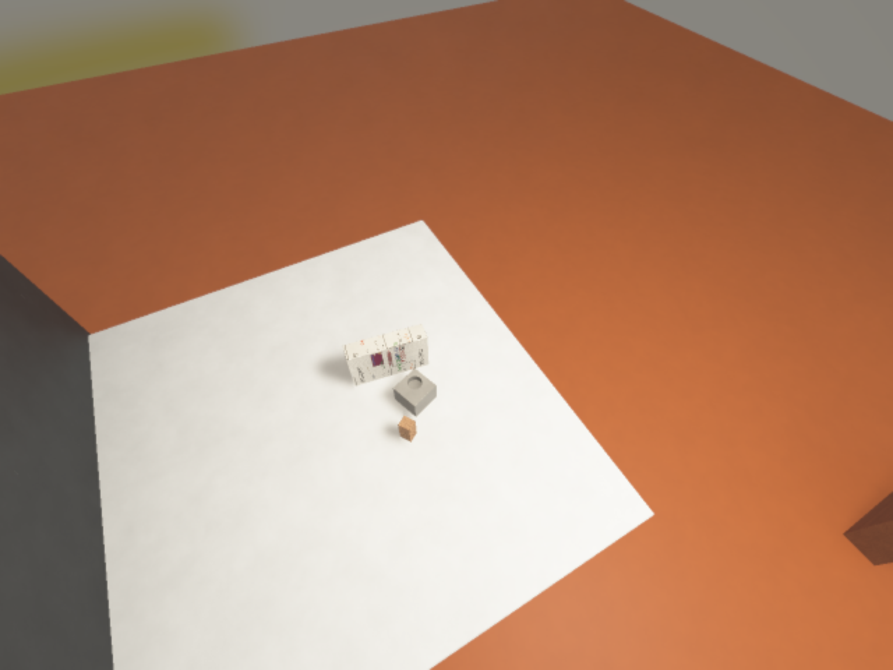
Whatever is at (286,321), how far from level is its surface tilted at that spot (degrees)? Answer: 0
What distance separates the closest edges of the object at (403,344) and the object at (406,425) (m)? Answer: 0.122
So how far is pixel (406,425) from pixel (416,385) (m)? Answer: 0.097
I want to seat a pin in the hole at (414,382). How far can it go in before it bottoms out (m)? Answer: 0.014
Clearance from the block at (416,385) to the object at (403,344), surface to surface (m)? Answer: 0.026
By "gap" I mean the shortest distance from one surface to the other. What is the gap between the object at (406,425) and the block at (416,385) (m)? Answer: 0.028
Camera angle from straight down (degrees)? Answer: 36
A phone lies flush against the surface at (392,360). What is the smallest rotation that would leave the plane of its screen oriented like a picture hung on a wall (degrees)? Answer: 0
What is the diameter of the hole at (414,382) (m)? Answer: 0.030
